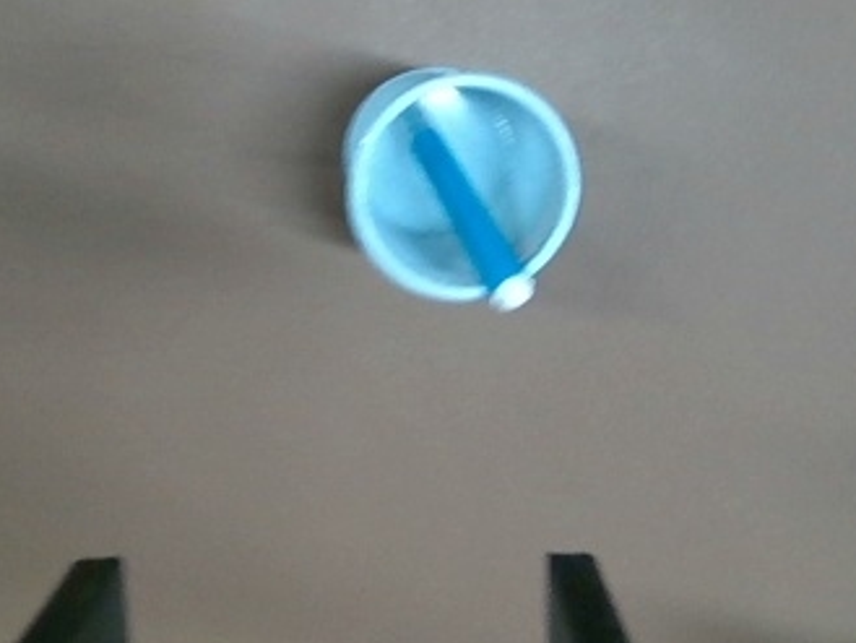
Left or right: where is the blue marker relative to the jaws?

Right.

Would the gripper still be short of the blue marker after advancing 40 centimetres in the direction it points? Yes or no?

No.

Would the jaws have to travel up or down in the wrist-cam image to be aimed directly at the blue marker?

Up.

